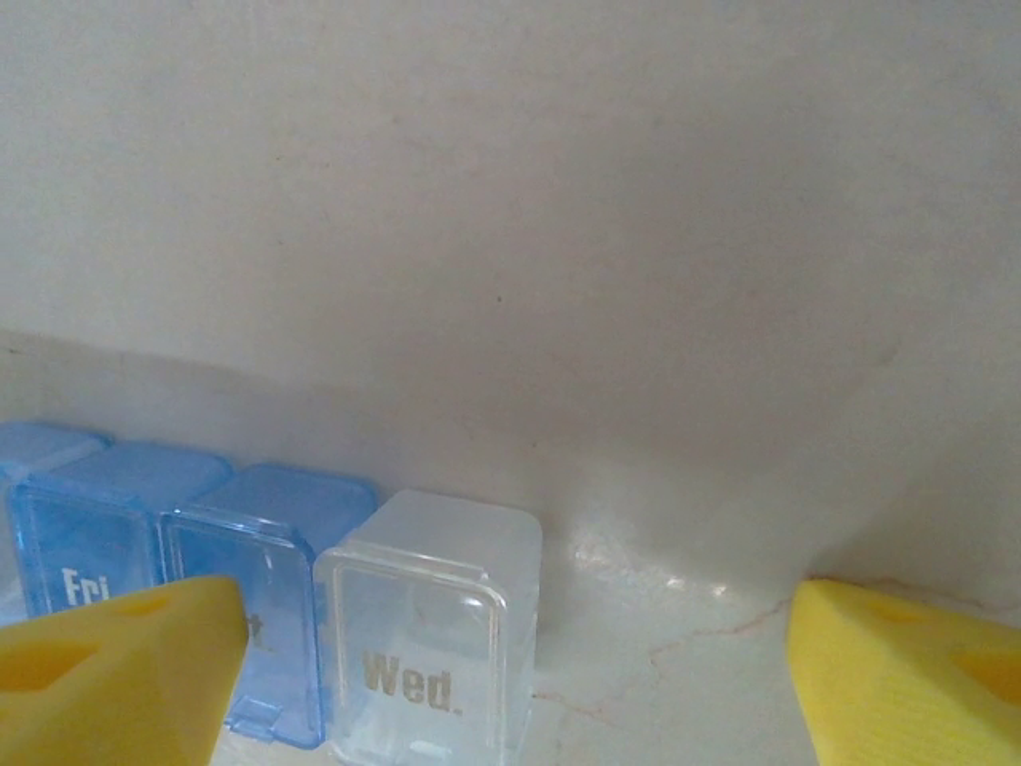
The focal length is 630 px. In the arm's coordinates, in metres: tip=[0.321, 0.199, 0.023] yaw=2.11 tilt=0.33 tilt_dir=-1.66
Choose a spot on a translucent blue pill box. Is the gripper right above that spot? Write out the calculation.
Translucent blue pill box: pixel (29, 446)
Spot straight below the gripper: (516, 607)
Error right in the picture ≈ -0.095 m
Error up in the picture ≈ 0.015 m
Picture right, in the arm's axes = (cos(yaw), sin(yaw)) = (cos(2.11), sin(2.11)) = (-0.513, 0.858)
Picture up, in the arm's axes = (-sin(yaw), cos(yaw)) = (-0.858, -0.513)
Move = error right * picture right + error up * picture up = -0.095 * (-0.513, 0.858) + 0.015 * (-0.858, -0.513) = (0.036, -0.089) m
Target = tip + move = (0.321, 0.199) + (0.036, -0.089) = (0.357, 0.110) m
Distance to move = sqrt(0.036^2 + (-0.089)^2) = 0.096 m
Lined up (within 0.02 m)? 0.096 >= 0.02, so no
